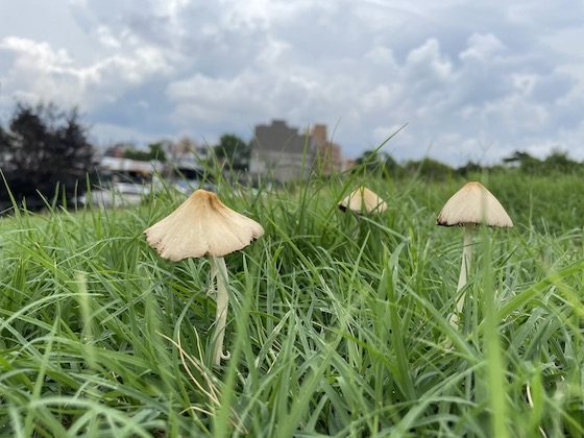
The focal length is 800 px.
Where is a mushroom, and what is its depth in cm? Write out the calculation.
Position in the image: (202, 240)
Opposite edges: (194, 192), (227, 357)
Size in the image = sqrt((227 - 194)^2 + (357 - 192)^2) = 168 px
Physical size: about 8.0 cm
Distance from the camera = focal length * physical size / size in the image = 800 * 8.0 / 168 = 38.1 cm
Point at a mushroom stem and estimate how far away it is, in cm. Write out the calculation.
Position in the image: (220, 308)
Opposite edges: (218, 365), (221, 257)
Size in the image = sqrt((221 - 218)^2 + (365 - 257)^2) = 108 px
Physical size: about 5.2 cm
Distance from the camera = focal length * physical size / size in the image = 800 * 5.2 / 108 = 38.5 cm
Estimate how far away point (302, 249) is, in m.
0.490
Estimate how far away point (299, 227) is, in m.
0.497
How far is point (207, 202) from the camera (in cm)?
38.5
